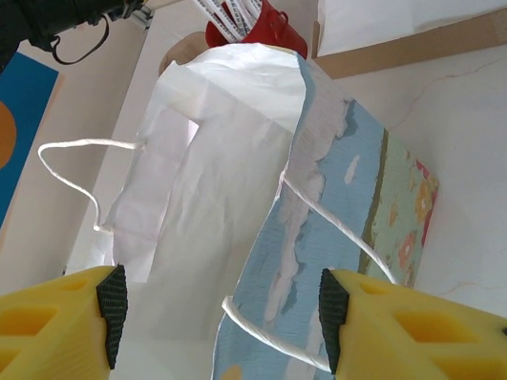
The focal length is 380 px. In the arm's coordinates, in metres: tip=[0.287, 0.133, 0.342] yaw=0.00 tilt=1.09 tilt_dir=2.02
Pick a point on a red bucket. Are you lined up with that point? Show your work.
Red bucket: at (273, 31)
Where the gripper would land if lowered vertically: (468, 320)
Offset right in the picture ≈ -0.119 m
Offset up in the picture ≈ 0.336 m
Picture right, in the arm's axes = (cos(yaw), sin(yaw)) = (cos(0.00), sin(0.00)) = (1.000, 0.000)
Picture up, in the arm's axes = (-sin(yaw), cos(yaw)) = (0.000, 1.000)
Move = offset right × picture right + offset up × picture up = -0.119 × (1.000, 0.000) + 0.336 × (0.000, 1.000) = (-0.119, 0.336) m
New position = tip + move = (0.287, 0.133) + (-0.119, 0.336) = (0.168, 0.469) m
Length of the move = √((-0.119)² + 0.336²) = 0.356 m
Lined up (within 0.02 m)? 0.356 ≥ 0.02, so no
